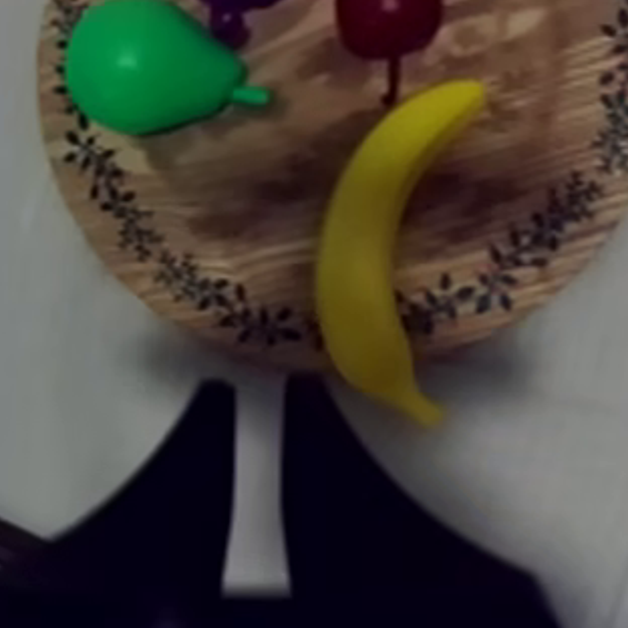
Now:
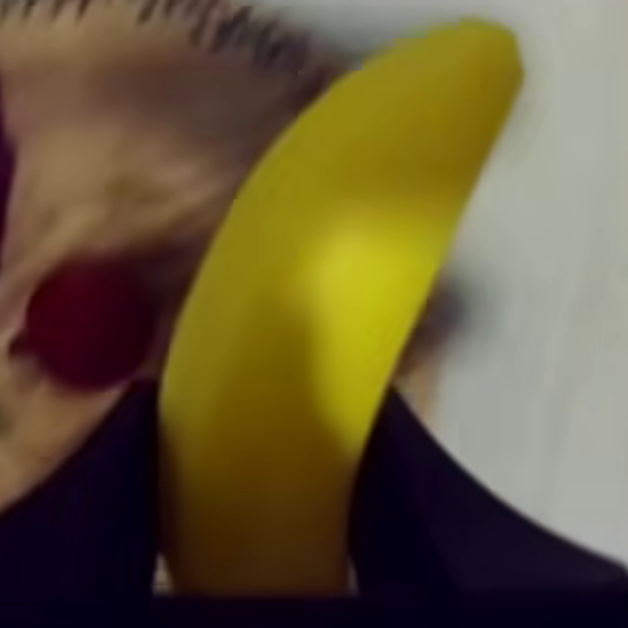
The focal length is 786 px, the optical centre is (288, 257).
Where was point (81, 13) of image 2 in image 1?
out of view
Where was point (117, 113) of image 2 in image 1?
out of view
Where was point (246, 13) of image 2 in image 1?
out of view
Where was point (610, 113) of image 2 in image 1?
out of view
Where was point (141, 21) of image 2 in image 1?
out of view
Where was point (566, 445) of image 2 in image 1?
out of view
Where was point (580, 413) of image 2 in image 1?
out of view
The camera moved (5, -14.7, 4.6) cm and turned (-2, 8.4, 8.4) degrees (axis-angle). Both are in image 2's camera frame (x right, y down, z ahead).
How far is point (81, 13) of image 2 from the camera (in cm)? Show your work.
Same point in image 1: out of view, so can't triangulate
Estimated depth: about 29.1 cm
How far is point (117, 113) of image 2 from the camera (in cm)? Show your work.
Same point in image 1: out of view, so can't triangulate
Estimated depth: about 29.8 cm
